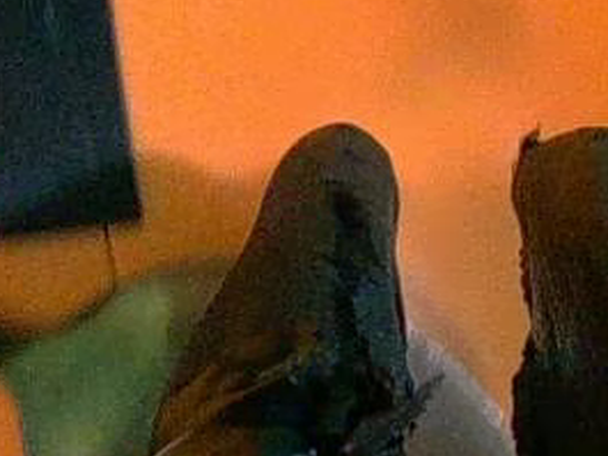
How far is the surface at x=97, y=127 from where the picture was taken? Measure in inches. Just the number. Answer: 4.4
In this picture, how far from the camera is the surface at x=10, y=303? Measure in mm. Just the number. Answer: 106
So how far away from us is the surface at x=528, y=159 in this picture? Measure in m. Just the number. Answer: 0.090
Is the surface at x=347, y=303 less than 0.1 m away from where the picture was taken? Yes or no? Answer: yes
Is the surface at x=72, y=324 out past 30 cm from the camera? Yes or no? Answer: no
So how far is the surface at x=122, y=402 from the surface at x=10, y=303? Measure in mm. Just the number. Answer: 16
